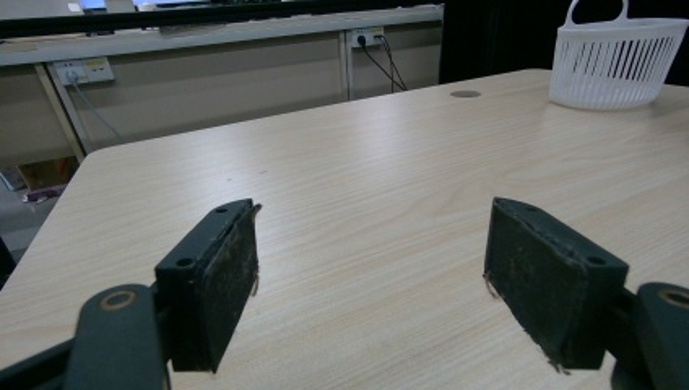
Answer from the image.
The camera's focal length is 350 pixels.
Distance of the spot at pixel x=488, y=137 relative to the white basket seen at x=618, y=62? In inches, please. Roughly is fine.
approx. 7 inches
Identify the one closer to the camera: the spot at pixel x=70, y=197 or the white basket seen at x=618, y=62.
the spot at pixel x=70, y=197
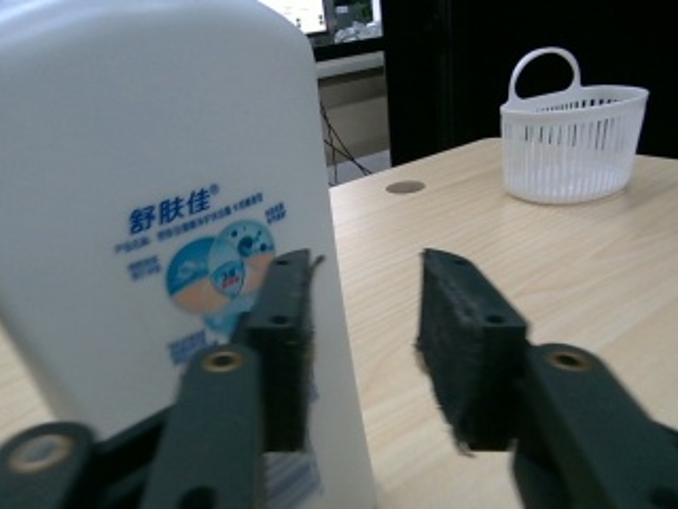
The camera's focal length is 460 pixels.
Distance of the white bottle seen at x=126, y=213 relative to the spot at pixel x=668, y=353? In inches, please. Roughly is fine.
approx. 12 inches
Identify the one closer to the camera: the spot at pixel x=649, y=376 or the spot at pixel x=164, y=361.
the spot at pixel x=164, y=361
